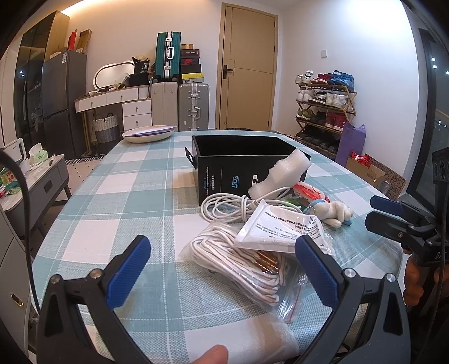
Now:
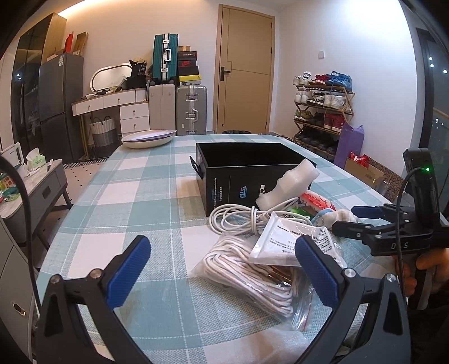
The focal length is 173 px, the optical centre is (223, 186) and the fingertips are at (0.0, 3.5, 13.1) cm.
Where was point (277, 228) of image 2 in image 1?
[264, 214]
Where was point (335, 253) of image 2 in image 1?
[323, 241]
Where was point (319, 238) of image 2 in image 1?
[309, 226]
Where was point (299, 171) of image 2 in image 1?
[291, 161]
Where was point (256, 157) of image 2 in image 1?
[250, 148]
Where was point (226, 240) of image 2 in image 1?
[214, 226]
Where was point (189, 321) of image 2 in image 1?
[173, 304]
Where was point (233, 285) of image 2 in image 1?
[219, 270]
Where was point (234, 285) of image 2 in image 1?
[220, 270]
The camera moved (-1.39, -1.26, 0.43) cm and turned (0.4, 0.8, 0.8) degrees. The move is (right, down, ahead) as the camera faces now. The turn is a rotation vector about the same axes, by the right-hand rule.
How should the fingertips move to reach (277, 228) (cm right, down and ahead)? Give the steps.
Same point in image 1: (264, 214)
Lens distortion: too large to triangulate
Estimated depth ~ 15.8 cm
Right of the camera ~ 5.2 cm
Down from the camera ~ 4.1 cm
From the fingertips = (right, down, depth) - fingertips = (5.2, 4.1, 15.8) - (0.0, 3.5, 13.1) = (5.2, 0.6, 2.7) cm
If I closed now, would that point be between the fingertips? no
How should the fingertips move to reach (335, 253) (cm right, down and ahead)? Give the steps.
Same point in image 1: (323, 241)
Lens distortion: too large to triangulate
Estimated depth ~ 11.9 cm
Right of the camera ~ 9.8 cm
Down from the camera ~ 5.9 cm
From the fingertips = (right, down, depth) - fingertips = (9.8, 5.9, 11.9) - (0.0, 3.5, 13.1) = (9.8, 2.4, -1.2) cm
If I closed now, would that point be between the fingertips? no
